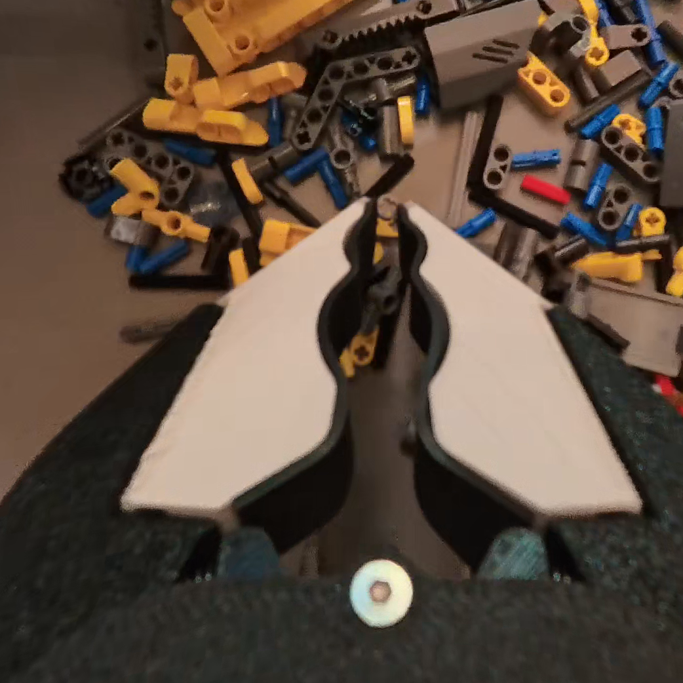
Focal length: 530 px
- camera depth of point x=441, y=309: 9.6 centimetres
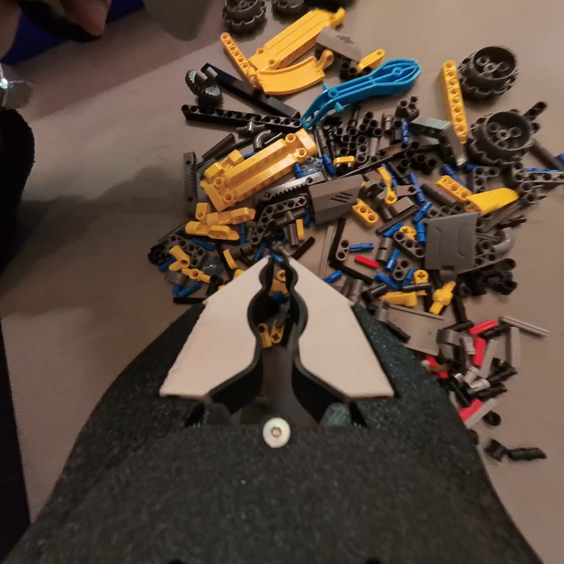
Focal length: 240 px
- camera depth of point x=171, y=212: 18.8 centimetres
